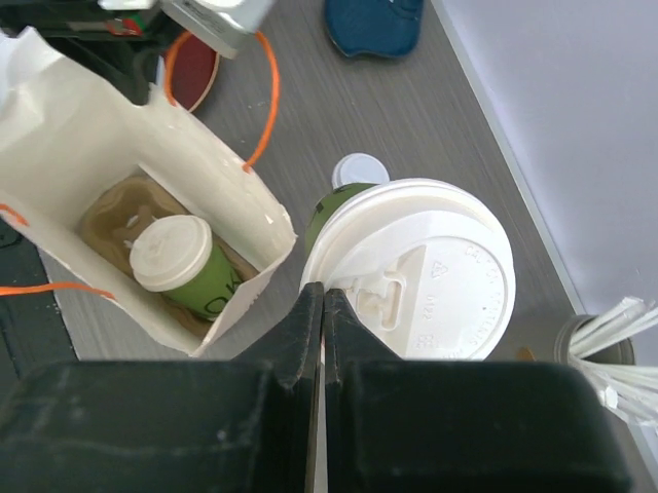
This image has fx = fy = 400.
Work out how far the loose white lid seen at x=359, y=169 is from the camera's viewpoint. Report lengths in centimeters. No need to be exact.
60 cm
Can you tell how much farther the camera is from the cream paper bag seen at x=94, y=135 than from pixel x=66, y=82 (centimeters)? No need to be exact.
7 cm
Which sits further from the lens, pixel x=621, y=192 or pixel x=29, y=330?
pixel x=621, y=192
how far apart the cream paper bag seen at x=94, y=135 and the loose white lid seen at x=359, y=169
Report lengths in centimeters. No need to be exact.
36 cm
